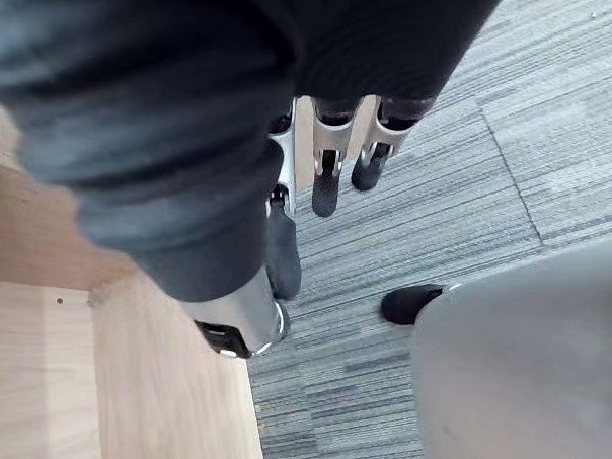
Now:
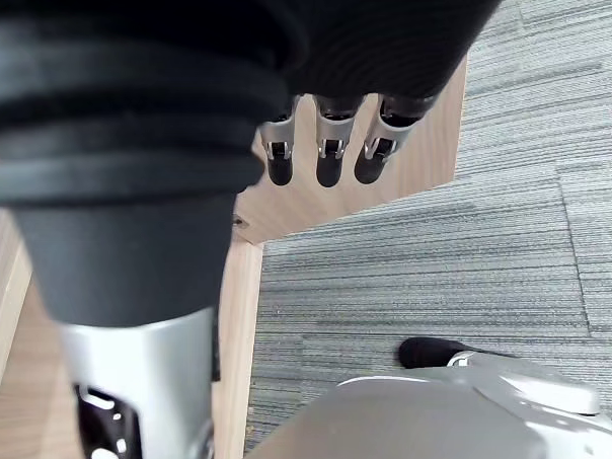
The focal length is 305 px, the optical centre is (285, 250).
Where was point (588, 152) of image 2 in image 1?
[501, 80]
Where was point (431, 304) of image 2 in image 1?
[398, 257]
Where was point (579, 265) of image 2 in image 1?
[518, 185]
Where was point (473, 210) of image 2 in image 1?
[414, 159]
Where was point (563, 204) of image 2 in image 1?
[491, 132]
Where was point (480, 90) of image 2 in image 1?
hidden
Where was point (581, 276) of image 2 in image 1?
[522, 193]
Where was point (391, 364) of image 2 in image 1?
[377, 322]
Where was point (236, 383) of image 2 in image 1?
[236, 386]
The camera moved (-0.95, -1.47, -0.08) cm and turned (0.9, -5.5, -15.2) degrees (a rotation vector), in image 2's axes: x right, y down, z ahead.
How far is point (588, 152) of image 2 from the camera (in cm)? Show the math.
Match in image 1: (501, 80)
Lens distortion: too large to triangulate
Depth by eye ≈ 55.2 cm
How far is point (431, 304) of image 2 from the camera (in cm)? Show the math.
Match in image 1: (398, 257)
Lens distortion: small
With the camera's turn undone = (398, 257) rotated by (-0.9, 5.5, 15.2) degrees = (426, 297)
Shift in y = 297 - 304 = -7 px, too small to triangulate
Depth by eye ≈ 57.4 cm
